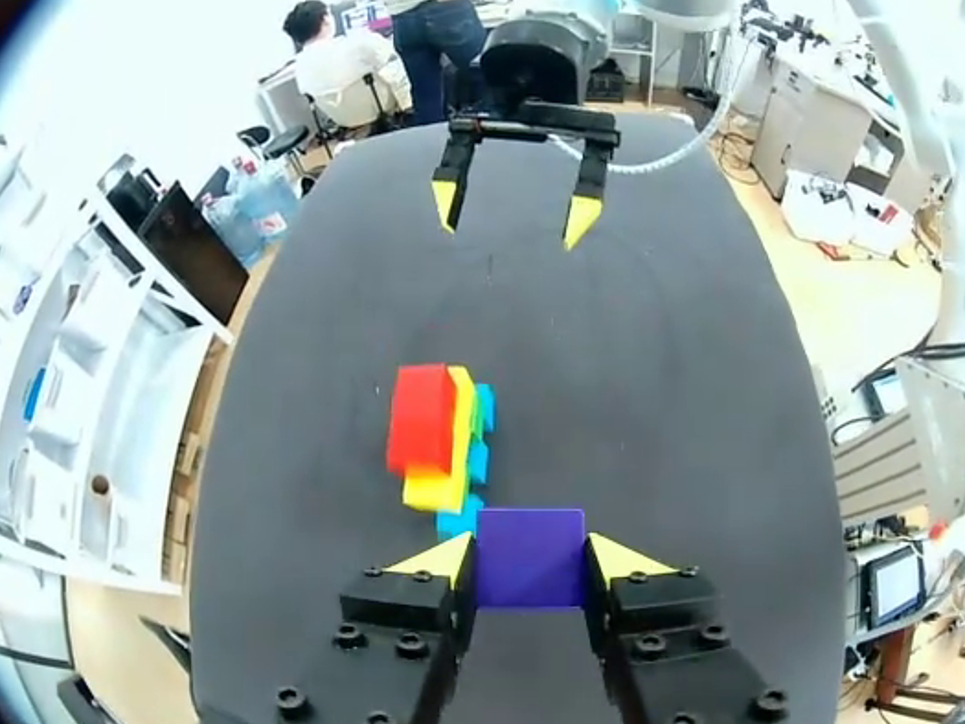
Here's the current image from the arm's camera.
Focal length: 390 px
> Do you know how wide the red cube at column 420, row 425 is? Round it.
0.04 m.
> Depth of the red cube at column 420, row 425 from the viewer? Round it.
0.21 m.
